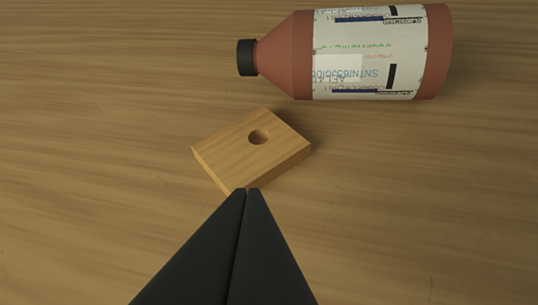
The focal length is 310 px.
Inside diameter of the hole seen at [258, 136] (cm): 1.6
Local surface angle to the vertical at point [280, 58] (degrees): 24
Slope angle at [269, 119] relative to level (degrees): 0
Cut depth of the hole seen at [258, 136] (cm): 0.9
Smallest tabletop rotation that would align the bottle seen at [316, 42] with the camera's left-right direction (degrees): 8
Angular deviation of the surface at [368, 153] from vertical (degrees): 90
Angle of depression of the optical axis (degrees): 48
